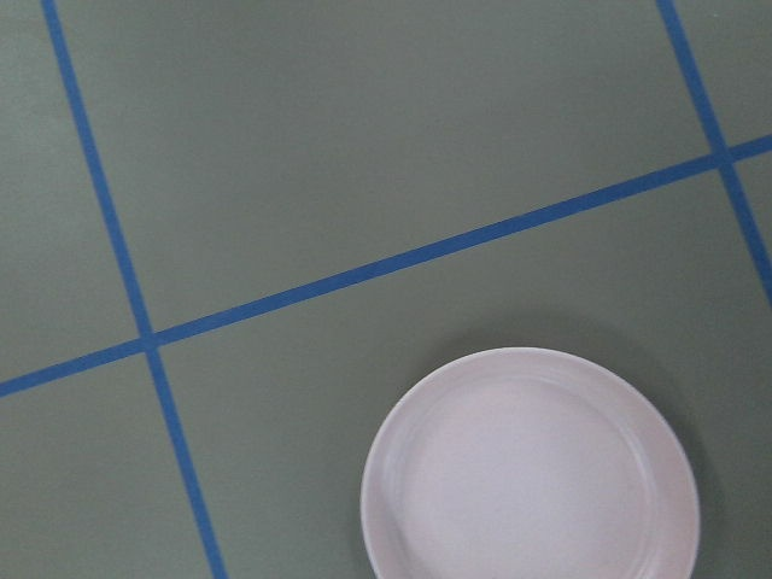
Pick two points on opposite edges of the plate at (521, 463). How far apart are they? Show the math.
Actual size ≈ 19.8 cm
Edges: (366, 463), (688, 463)
Apparent size = 688 − 366 = 322 px
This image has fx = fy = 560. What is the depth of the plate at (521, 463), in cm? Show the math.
Depth = focal length × actual size ÷ apparent size = 560 × 19.8 ÷ 322 = 34.4 cm
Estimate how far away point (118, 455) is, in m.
0.394
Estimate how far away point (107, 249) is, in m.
0.399
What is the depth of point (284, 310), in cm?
38.4
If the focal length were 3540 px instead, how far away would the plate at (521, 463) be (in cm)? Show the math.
Depth = focal length × actual size ÷ apparent size = 3540 × 19.8 ÷ 322 = 217.7 cm
